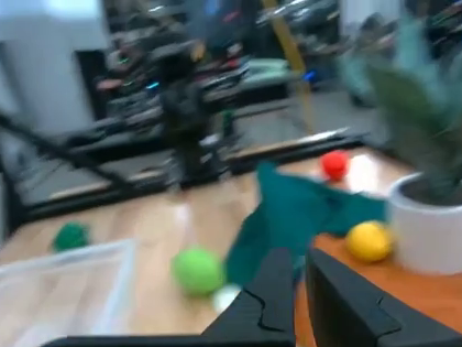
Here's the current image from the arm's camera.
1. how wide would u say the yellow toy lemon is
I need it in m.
0.049m
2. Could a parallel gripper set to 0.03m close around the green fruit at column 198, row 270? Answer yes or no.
no
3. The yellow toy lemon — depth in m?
0.385m
